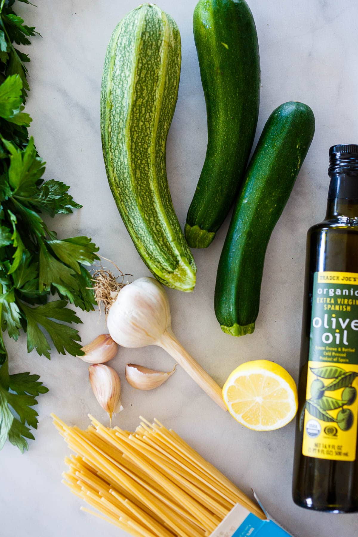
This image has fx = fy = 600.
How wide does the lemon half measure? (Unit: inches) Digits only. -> 2.2
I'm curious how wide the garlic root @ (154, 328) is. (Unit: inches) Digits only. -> 1.6
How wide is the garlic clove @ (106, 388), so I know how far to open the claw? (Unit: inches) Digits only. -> 0.9
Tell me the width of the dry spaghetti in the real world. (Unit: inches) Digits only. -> 3.1
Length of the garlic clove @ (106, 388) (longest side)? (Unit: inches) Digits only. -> 1.9
